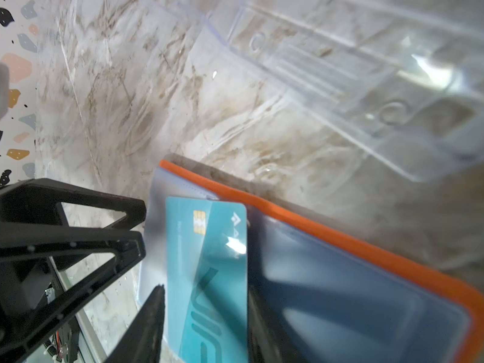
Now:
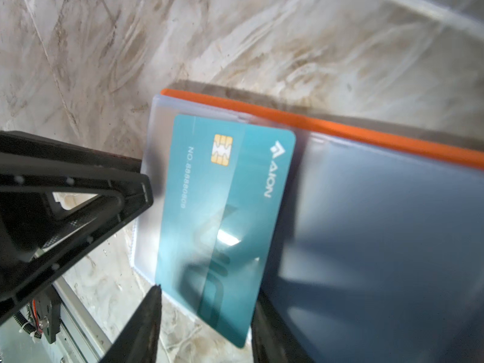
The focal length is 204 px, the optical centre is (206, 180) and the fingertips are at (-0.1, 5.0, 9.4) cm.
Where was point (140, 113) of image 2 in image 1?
[147, 176]
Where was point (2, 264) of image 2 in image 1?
[16, 317]
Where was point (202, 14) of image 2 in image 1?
[193, 108]
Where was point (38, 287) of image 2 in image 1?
[46, 334]
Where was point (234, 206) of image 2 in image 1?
[216, 269]
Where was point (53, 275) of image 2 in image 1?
[58, 324]
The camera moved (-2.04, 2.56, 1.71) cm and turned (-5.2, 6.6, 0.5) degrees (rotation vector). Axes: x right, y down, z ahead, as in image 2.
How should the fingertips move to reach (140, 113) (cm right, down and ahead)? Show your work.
Same point in image 1: (147, 176)
Lens distortion: small, but non-square pixels can throw off triangulation
Depth by eye ~ 13.6 cm
Right of the camera ~ -4.4 cm
Down from the camera ~ -4.2 cm
Offset = (right, down, depth) - fingertips = (-4.4, -4.2, 13.6) - (-0.1, 5.0, 9.4) = (-4.3, -9.2, 4.2) cm
Between the fingers? no
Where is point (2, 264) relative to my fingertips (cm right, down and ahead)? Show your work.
Same point in image 1: (16, 317)
Lens distortion: small, but non-square pixels can throw off triangulation
Depth by eye ~ 7.9 cm
Right of the camera ~ -7.9 cm
Down from the camera ~ 3.1 cm
Offset = (right, down, depth) - fingertips = (-7.9, 3.1, 7.9) - (-0.1, 5.0, 9.4) = (-7.8, -1.9, -1.5) cm
Between the fingers? no
